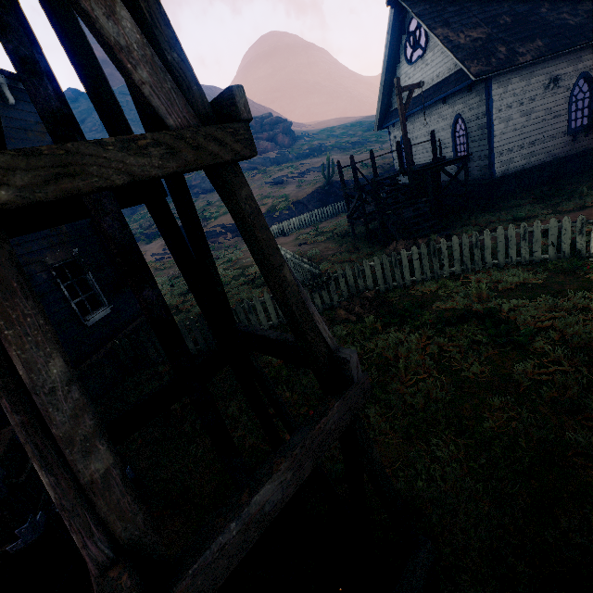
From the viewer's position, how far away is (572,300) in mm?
5266

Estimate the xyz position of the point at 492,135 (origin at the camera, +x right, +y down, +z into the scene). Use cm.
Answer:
(827, -678, 1251)

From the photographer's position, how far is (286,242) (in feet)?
61.6

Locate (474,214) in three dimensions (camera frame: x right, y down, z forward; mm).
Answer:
(7242, -3330, 12039)

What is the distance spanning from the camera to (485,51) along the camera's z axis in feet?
38.6

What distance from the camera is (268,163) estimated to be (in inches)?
1689

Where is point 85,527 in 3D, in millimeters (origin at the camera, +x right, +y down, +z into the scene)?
(-669, 733, 940)

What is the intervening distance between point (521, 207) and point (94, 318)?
1447 cm

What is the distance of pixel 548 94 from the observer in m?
12.2

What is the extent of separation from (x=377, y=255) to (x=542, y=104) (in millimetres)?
9931

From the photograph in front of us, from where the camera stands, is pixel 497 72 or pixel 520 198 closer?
pixel 497 72

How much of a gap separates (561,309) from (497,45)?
12602 millimetres

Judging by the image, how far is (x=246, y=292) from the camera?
37.0 feet

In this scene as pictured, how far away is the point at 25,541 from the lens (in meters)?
2.95

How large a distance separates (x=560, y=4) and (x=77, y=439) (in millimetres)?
20691

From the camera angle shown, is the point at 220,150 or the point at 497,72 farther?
the point at 497,72

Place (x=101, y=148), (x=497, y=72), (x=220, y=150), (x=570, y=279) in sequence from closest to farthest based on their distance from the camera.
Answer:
(x=101, y=148), (x=220, y=150), (x=570, y=279), (x=497, y=72)

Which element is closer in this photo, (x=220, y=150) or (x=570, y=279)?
(x=220, y=150)

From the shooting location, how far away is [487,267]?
7.54 meters

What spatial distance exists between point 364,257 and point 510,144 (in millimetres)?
8503

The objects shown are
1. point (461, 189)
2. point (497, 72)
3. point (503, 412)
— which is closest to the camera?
point (503, 412)

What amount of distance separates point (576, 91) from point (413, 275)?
25571 mm

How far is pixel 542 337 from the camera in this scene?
4727 millimetres
